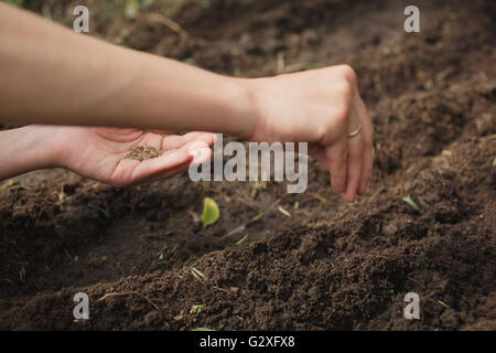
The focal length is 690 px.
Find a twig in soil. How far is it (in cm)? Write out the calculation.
Location: (130, 293)
Opposite edges: (98, 299), (158, 306)
Size in pixels = √((158 − 98)² + (306 − 299)²) = 60 px
Real size ≈ 5.5 cm
Depth = focal length × real size ÷ size in pixels = 690 × 5.5 ÷ 60 = 63.2 cm
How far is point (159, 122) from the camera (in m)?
0.548
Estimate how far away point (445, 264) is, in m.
0.658
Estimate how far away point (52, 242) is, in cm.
72.6
